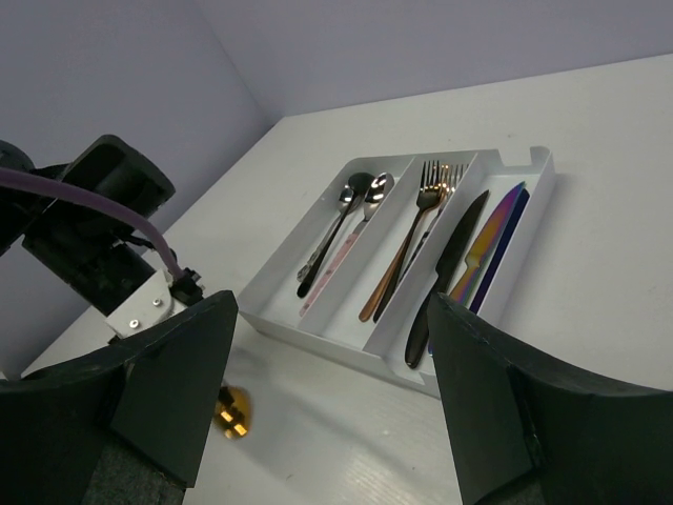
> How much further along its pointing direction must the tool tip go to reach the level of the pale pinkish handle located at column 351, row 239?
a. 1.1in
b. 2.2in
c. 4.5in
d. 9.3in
d.
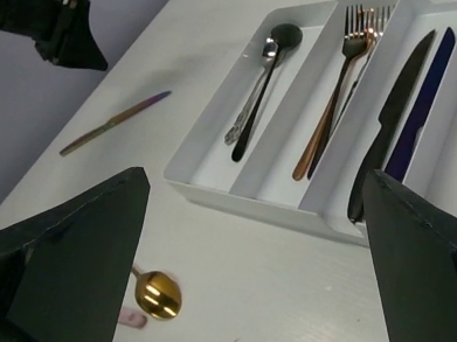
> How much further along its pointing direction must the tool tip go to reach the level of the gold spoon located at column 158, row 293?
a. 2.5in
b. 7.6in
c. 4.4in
a.
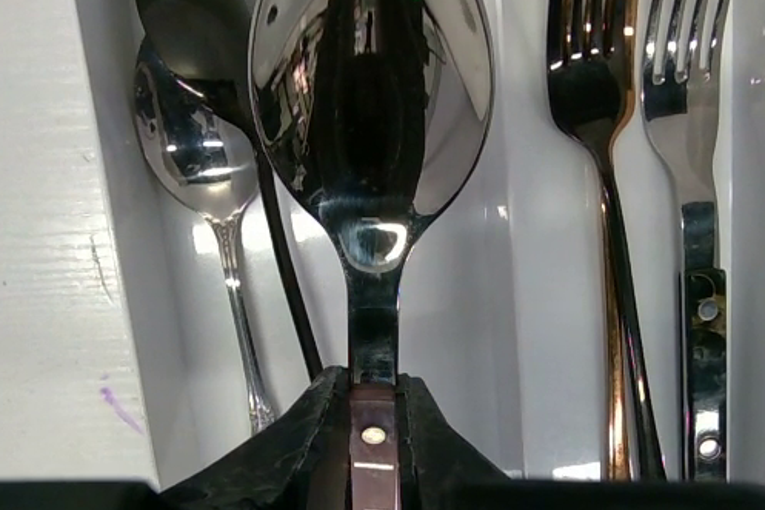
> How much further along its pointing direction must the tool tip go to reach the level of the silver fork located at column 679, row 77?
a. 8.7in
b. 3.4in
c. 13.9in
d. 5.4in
b.
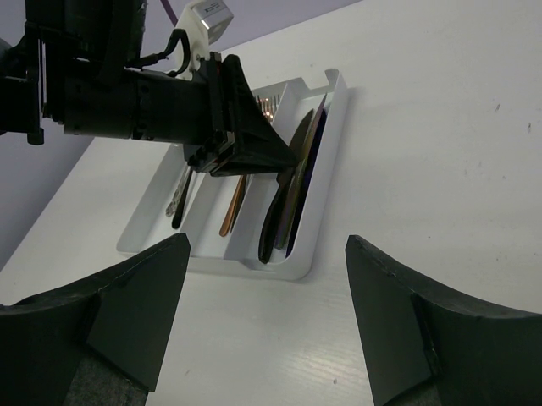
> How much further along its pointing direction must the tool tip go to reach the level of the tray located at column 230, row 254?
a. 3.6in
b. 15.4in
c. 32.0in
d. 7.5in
a.
